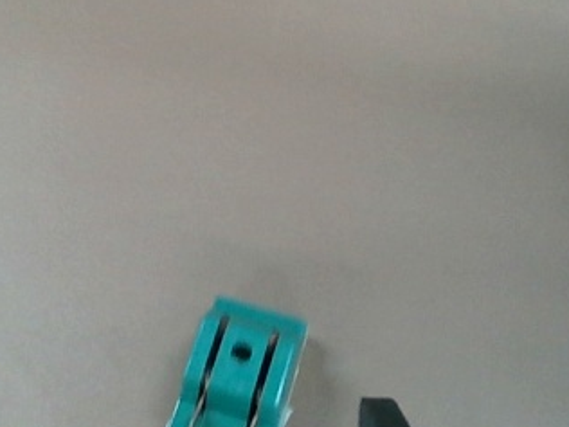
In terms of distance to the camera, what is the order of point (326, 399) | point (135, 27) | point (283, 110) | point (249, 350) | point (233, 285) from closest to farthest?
point (249, 350)
point (326, 399)
point (233, 285)
point (283, 110)
point (135, 27)

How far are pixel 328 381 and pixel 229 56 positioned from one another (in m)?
0.201

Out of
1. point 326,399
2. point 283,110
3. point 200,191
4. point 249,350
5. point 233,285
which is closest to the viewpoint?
point 249,350

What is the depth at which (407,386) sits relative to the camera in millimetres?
333

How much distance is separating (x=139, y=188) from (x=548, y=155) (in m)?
0.222

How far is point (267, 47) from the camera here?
42.4 centimetres

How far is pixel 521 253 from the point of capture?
1.201 ft

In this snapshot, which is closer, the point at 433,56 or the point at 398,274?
the point at 398,274

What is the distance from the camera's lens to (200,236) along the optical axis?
363 millimetres

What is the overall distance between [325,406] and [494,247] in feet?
0.390

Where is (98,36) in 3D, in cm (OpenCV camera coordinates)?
(-11.8, -11.2, 42.5)

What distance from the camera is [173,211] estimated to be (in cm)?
37.0

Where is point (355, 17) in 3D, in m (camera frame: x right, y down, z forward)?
(0.043, -0.123, 0.437)

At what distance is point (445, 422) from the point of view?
1.071 ft

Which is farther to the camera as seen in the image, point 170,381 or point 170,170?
point 170,170

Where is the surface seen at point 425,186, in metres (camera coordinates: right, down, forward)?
(0.074, -0.015, 0.382)

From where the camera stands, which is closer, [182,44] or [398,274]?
[398,274]

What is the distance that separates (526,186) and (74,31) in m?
0.282

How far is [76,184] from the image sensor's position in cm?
37.5

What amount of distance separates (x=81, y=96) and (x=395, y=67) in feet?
0.613

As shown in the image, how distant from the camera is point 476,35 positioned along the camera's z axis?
0.433 meters

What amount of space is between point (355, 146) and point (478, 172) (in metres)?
0.066

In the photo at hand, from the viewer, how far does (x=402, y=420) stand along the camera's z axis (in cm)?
14.3
